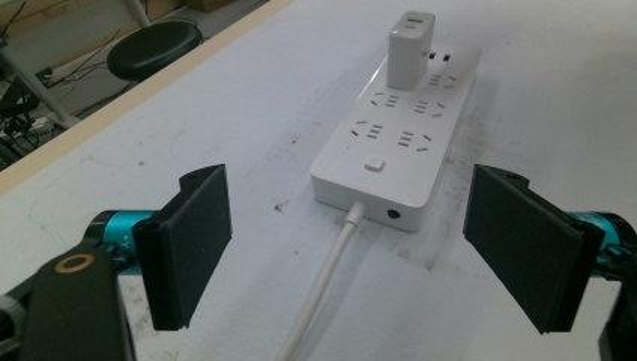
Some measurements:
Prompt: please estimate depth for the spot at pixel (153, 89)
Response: About 0.426 m from the camera.

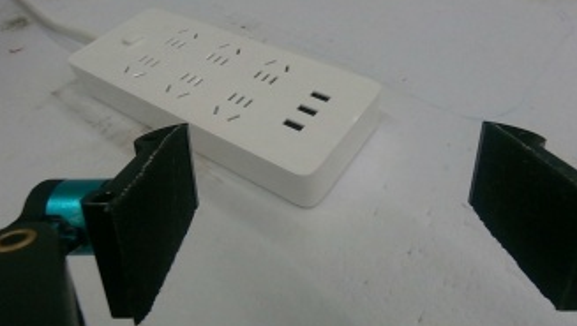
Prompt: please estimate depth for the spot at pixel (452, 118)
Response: About 0.245 m from the camera.

